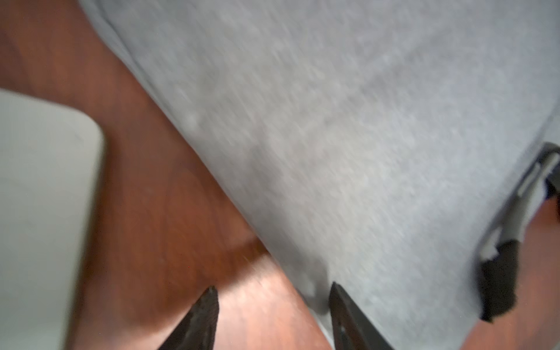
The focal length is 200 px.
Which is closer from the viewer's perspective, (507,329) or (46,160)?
(46,160)

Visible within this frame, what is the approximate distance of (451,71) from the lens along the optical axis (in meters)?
0.112

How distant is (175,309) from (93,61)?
0.381 ft

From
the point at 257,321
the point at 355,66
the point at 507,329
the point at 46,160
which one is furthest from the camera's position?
the point at 507,329

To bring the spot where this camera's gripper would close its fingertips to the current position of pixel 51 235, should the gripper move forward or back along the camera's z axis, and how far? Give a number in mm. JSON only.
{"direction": "back", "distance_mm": 21}

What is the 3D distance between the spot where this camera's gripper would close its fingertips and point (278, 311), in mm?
42

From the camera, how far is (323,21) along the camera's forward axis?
0.306 ft

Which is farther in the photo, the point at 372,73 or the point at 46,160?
the point at 372,73

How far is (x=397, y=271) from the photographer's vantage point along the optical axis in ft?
0.376

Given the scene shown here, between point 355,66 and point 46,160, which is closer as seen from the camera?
point 46,160

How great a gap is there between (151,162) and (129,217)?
27mm

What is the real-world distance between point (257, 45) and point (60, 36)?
0.267 ft

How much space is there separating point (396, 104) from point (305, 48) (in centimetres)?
5.6

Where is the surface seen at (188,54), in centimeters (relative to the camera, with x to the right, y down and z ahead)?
(-3.9, -5.2, 8.7)

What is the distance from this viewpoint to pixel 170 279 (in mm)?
101

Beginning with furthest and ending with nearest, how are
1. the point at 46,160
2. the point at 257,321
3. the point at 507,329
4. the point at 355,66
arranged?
the point at 507,329
the point at 257,321
the point at 355,66
the point at 46,160

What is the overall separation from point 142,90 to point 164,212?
0.180 feet

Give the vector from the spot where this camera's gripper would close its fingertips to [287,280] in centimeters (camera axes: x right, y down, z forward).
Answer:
(0.7, 1.1, 3.1)

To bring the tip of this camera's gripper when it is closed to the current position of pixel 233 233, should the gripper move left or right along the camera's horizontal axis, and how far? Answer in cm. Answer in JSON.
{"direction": "left", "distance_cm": 2.5}

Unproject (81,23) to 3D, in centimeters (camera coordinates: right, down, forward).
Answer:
(-8.3, -6.2, 8.3)

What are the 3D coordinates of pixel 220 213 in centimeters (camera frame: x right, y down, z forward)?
(-3.1, 1.8, 10.9)

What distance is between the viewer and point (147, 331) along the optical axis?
9.8 cm

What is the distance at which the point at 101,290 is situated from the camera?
9.0 centimetres

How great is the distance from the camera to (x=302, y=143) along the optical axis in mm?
96

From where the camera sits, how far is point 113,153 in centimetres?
8.9

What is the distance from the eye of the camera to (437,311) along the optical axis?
0.126 m

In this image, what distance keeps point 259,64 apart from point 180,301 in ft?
0.388
